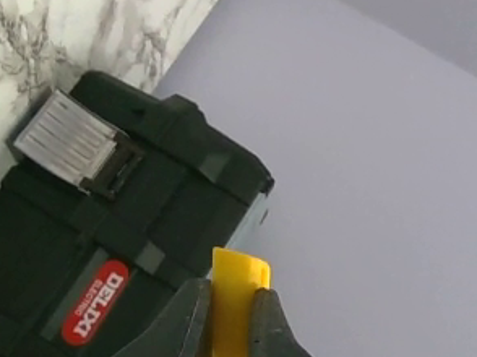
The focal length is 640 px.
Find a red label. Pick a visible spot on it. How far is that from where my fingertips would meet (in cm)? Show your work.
Where the fingertips would meet: at (225, 303), depth: about 14.9 cm
Red label: at (109, 281), depth: about 55.0 cm
Ahead = object depth - fingertip depth = 55.0 - 14.9 = 40.1 cm
Right of the fingertips: about -11.7 cm
Down from the fingertips: about 3.1 cm
Total distance = sqrt(ahead^2 + right^2 + down^2) = sqrt(40.1^2 + (-11.7)^2 + 3.1^2) = 41.9 cm
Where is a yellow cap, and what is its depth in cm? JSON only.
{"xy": [239, 276], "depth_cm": 14.0}
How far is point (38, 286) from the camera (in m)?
0.533
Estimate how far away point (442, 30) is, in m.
0.832
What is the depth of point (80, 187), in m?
0.555
